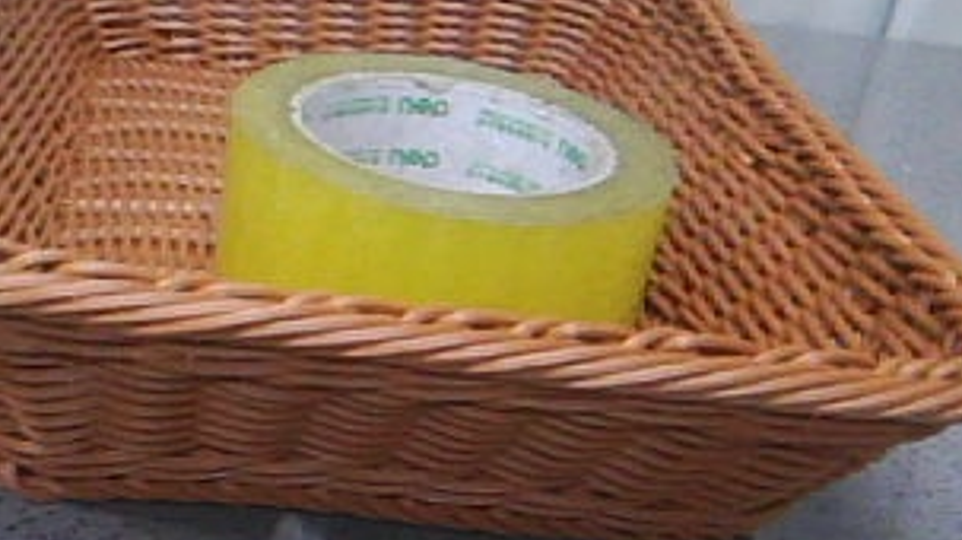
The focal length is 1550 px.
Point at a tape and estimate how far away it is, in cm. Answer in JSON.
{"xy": [430, 144], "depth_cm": 42.6}
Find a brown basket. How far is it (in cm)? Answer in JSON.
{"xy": [30, 192], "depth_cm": 42.7}
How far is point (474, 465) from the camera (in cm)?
32.4
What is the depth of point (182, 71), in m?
0.567
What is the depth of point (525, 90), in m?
0.417
